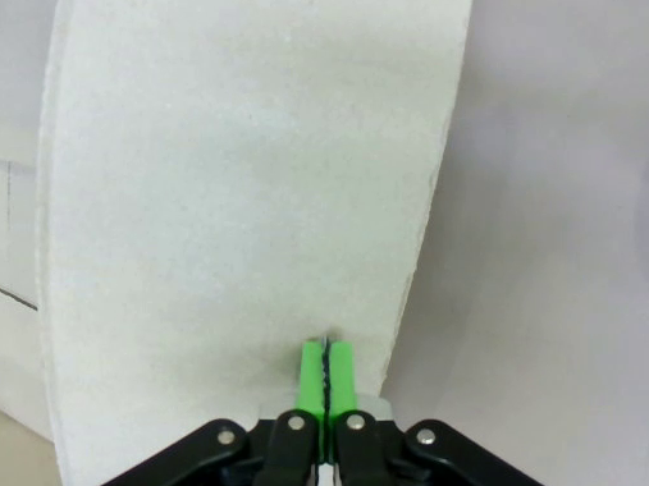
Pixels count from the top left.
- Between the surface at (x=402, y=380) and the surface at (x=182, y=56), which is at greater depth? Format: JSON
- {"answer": "surface at (x=402, y=380)"}
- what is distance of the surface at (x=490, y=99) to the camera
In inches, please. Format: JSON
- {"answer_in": 7.4}
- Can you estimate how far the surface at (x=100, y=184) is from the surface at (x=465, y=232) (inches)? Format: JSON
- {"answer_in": 6.1}
